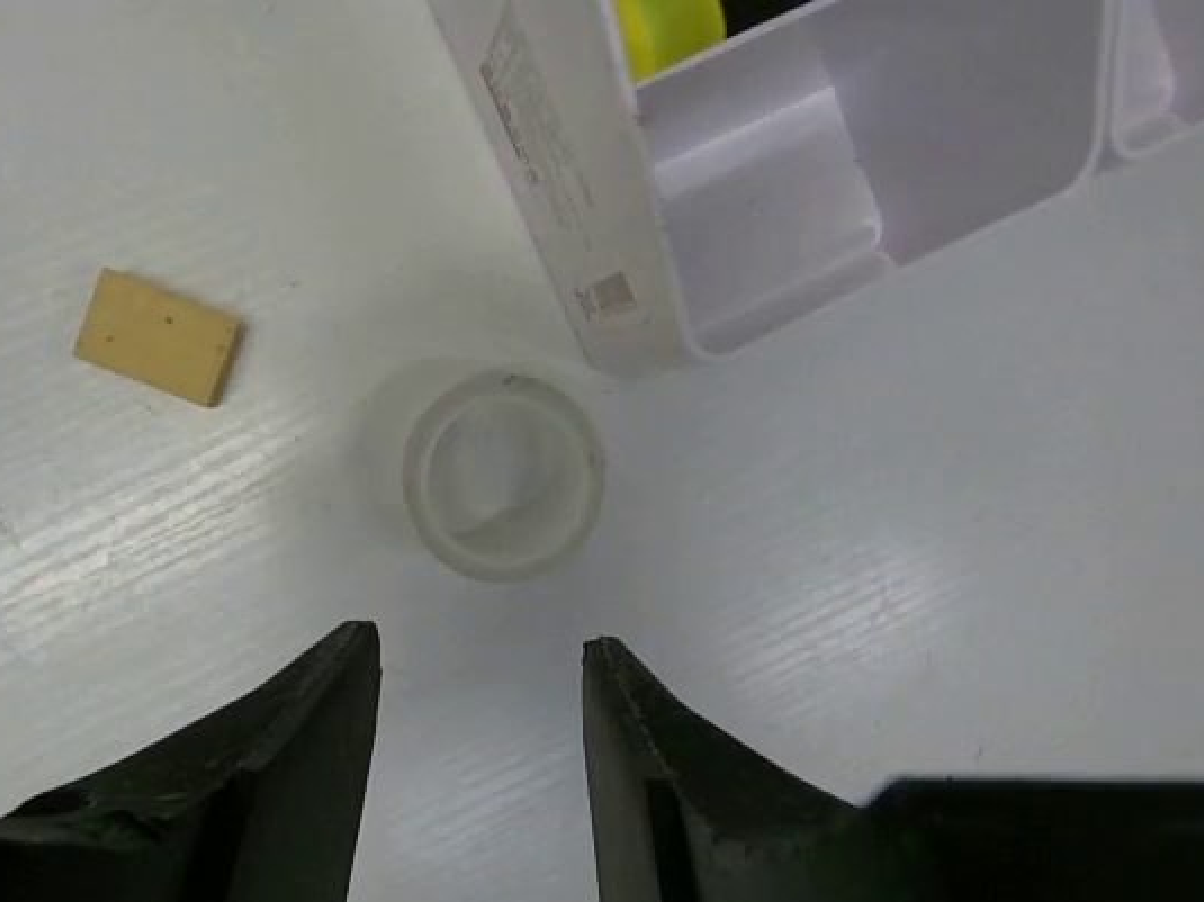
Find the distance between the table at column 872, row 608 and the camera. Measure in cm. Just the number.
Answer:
25.7
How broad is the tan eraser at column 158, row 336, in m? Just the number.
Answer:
0.023
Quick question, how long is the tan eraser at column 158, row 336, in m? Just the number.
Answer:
0.034
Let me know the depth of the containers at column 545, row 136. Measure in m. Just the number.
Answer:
0.180
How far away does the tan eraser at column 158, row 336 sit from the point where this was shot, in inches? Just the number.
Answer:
8.0
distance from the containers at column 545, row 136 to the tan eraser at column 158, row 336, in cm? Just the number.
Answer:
9.9
